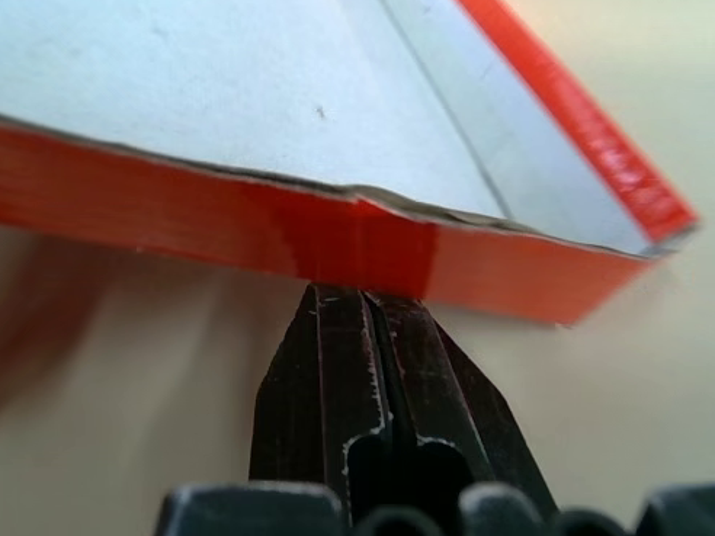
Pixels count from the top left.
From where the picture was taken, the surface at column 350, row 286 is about 79mm away.
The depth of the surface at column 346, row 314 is 73mm.
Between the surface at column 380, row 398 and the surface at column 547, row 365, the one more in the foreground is the surface at column 380, row 398.
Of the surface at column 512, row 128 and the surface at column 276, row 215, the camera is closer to the surface at column 276, row 215.
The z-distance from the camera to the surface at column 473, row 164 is 136mm.
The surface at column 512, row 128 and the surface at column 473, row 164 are 12mm apart.
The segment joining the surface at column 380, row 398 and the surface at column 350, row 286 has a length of 20mm.
